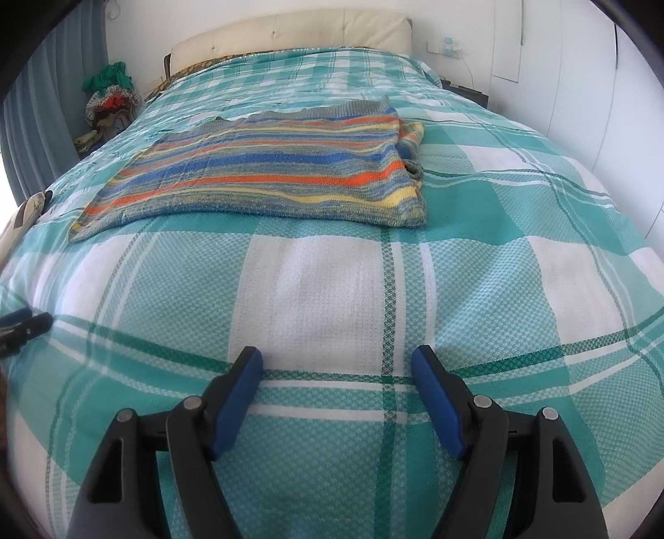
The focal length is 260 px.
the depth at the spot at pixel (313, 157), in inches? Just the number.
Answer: 7.5
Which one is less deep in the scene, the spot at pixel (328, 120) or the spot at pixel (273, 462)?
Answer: spot at pixel (273, 462)
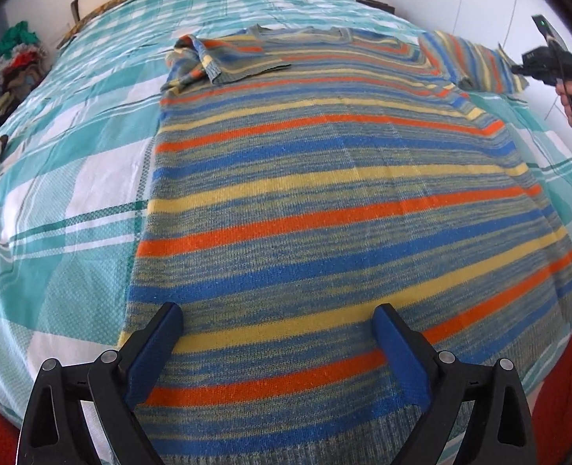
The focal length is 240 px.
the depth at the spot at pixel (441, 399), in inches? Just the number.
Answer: 1.8
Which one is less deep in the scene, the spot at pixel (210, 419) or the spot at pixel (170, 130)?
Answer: spot at pixel (210, 419)
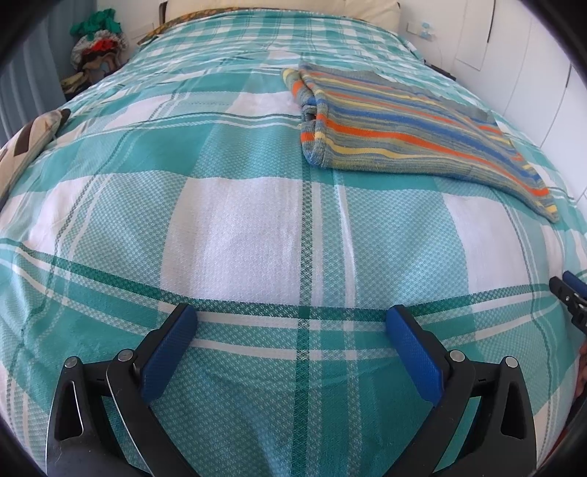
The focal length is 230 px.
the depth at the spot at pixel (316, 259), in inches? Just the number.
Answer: 3.9
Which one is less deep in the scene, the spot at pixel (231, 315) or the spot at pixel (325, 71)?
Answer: spot at pixel (231, 315)
